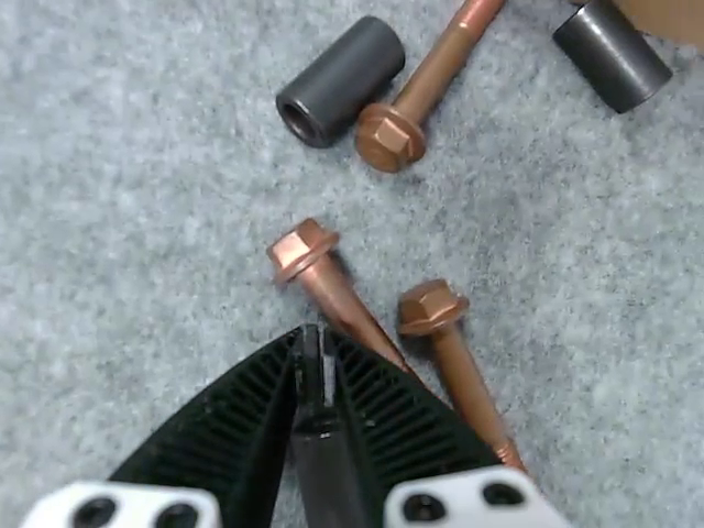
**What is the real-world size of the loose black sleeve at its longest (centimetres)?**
3.7 cm

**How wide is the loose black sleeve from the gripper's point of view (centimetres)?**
1.6 cm

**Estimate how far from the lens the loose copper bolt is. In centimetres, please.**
12.1 cm

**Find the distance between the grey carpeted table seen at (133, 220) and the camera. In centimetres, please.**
12.1 cm

